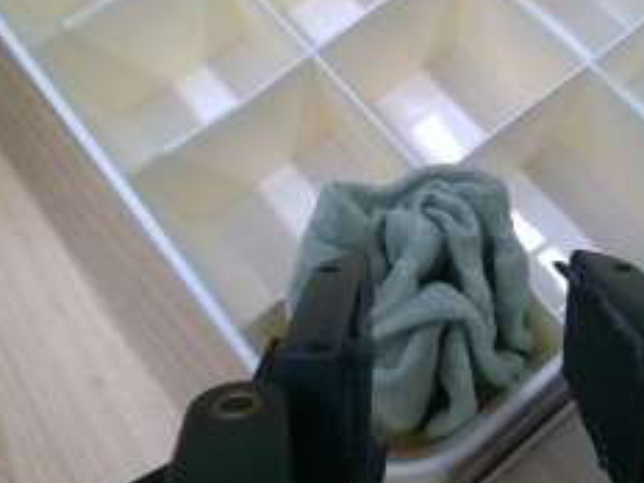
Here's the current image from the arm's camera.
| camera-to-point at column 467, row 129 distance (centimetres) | 22.5 |
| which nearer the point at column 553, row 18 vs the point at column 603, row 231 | point at column 603, row 231 |
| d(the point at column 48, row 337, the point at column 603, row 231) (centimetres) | 19.9 |
